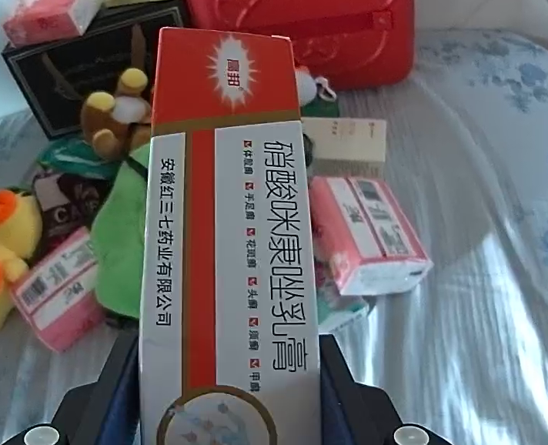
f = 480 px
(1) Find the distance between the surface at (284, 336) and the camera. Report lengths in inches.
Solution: I'd estimate 4.4 inches.
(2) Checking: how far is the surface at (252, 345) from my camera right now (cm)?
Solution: It's about 10.9 centimetres away.
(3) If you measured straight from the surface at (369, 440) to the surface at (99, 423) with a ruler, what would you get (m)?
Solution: Just about 0.053 metres.
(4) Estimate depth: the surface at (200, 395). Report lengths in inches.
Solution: 4.0 inches from the camera.
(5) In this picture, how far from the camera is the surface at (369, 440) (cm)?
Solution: Estimated at 8.2 centimetres.
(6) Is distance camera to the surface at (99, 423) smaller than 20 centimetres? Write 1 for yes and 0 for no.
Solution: 1
